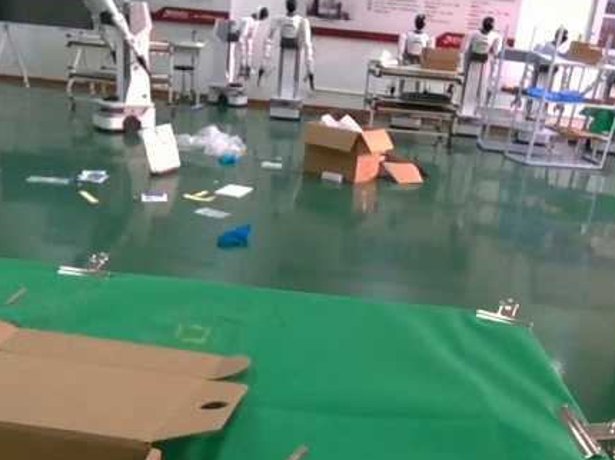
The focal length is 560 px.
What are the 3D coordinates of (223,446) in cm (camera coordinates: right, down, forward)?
(-7.4, 19.2, 49.4)

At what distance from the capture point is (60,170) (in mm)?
4035

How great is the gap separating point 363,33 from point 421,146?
145.5 cm

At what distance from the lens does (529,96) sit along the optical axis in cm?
544.9

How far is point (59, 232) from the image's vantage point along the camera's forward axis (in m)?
3.002

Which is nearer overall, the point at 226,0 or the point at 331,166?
the point at 331,166

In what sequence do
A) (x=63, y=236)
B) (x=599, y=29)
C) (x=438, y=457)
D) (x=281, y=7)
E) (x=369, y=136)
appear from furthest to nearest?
(x=281, y=7) → (x=599, y=29) → (x=369, y=136) → (x=63, y=236) → (x=438, y=457)

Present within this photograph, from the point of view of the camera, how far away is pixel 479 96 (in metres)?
5.915

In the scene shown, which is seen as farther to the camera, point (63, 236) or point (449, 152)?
point (449, 152)

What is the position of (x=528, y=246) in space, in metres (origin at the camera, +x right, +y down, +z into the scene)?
(1.377, 0.103, 3.456)

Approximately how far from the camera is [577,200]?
14.609 ft

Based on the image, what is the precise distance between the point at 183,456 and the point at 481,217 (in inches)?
146.17

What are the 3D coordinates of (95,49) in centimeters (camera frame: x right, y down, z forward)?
(-234.1, -199.7, 623.7)

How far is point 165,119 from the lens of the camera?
5.752 metres

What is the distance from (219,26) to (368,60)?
1.703m

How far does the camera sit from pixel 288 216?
3623mm

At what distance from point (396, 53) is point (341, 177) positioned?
259.9 cm

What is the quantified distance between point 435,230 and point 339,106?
10.612 feet

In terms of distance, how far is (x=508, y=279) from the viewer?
9.787ft

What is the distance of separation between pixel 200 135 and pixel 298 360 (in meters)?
4.683

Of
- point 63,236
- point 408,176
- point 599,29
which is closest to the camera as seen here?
point 63,236

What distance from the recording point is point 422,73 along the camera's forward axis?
589.8 cm

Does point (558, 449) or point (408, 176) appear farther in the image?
point (408, 176)
